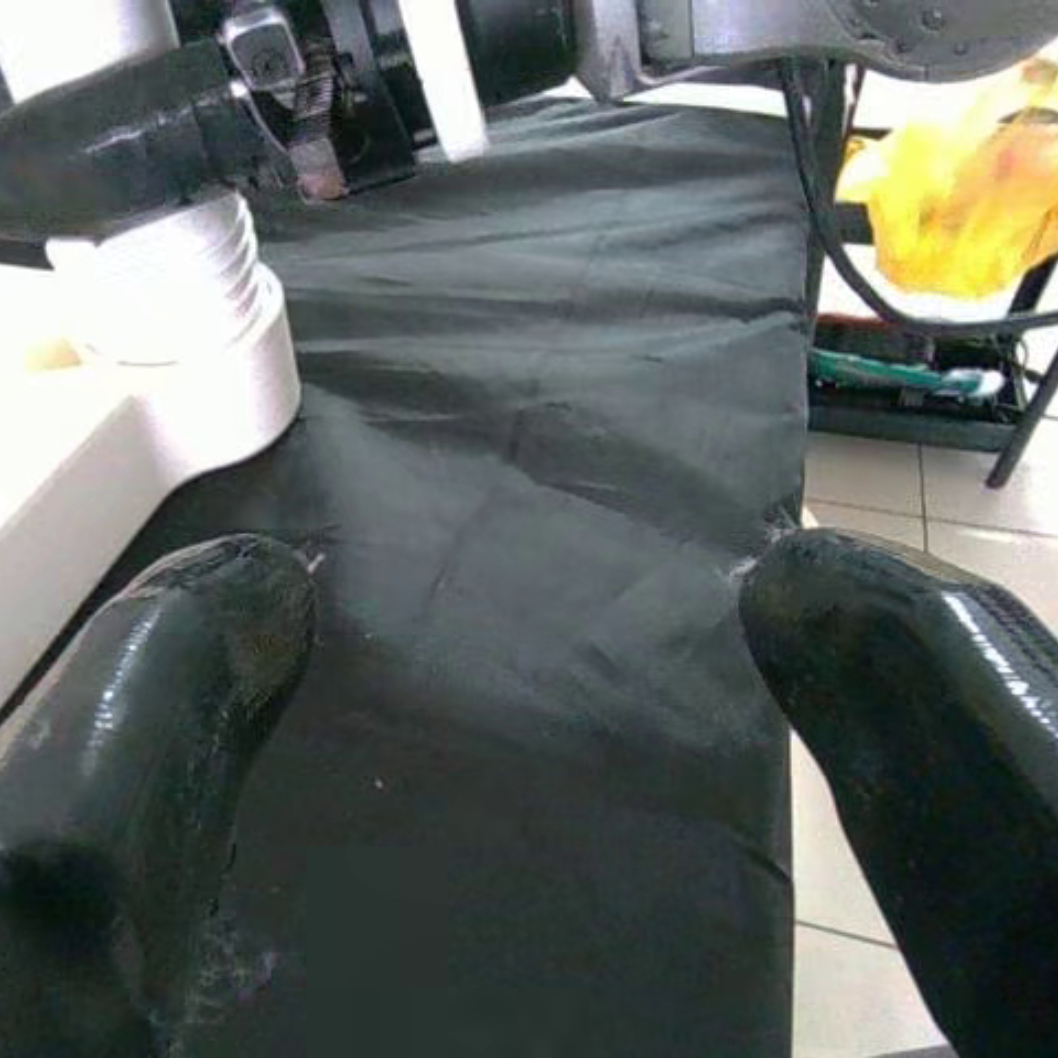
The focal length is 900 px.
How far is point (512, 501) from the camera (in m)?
0.248
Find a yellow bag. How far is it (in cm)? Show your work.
Location: (979, 177)
Endpoints: (946, 106), (1024, 274)
Apparent size = sqrt((1024 - 946)^2 + (274 - 106)^2) = 185 px
Physical size: about 18.0 cm
Depth = focal length * physical size / apparent size = 900 * 18.0 / 185 = 87.6 cm
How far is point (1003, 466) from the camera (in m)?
0.976
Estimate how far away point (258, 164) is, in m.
0.192
